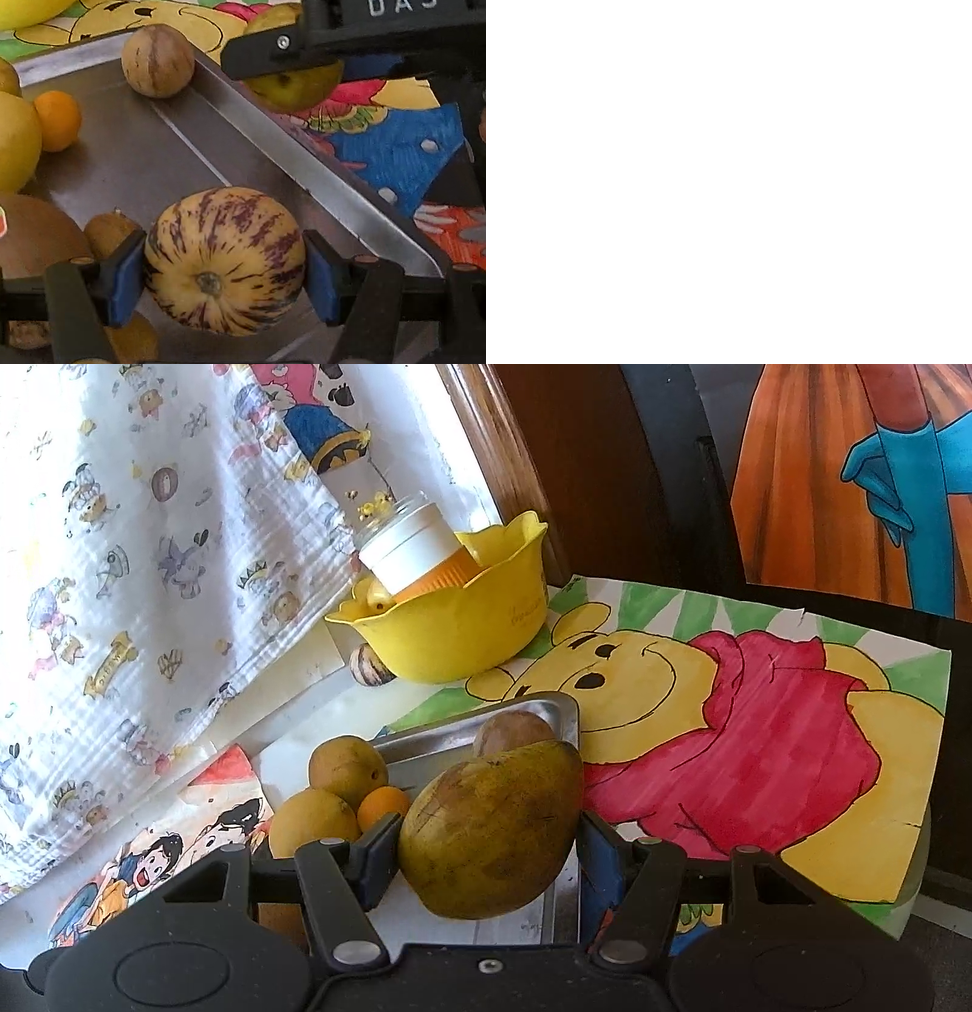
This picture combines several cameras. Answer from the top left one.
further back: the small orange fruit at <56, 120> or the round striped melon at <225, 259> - the small orange fruit
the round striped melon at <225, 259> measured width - 0.047 m
